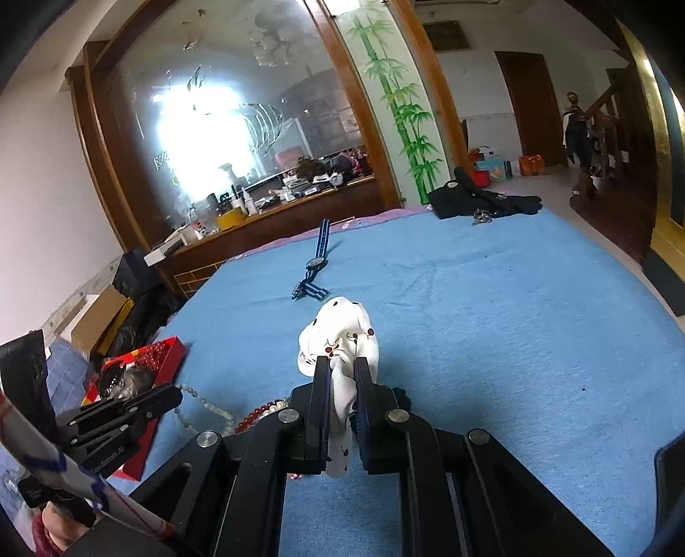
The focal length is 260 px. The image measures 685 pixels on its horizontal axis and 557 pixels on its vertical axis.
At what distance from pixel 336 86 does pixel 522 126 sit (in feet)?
13.151

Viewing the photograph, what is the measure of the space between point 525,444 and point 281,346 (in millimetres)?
304

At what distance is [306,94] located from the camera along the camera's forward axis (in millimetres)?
738

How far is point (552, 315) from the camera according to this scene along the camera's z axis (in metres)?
0.218

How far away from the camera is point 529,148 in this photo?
2854 millimetres

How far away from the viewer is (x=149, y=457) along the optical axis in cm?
22.6

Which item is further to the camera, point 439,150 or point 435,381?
point 439,150

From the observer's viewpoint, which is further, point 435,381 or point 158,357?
point 158,357

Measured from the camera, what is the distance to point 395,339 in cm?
28.6

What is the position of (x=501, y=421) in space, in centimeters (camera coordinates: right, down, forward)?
(12.9, 10.0, 16.1)

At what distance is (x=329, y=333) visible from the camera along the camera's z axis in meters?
0.131

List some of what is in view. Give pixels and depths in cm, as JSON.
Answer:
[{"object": "white cherry-print scrunchie", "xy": [343, 334], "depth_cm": 13.0}]

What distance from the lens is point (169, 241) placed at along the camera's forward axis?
1074 mm

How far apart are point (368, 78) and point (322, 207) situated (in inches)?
19.73

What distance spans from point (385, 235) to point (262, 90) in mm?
786

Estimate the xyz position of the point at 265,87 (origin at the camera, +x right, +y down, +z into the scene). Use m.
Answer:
(-0.274, -0.789, 0.736)

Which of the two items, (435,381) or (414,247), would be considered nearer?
(435,381)

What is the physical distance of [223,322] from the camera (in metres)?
0.463
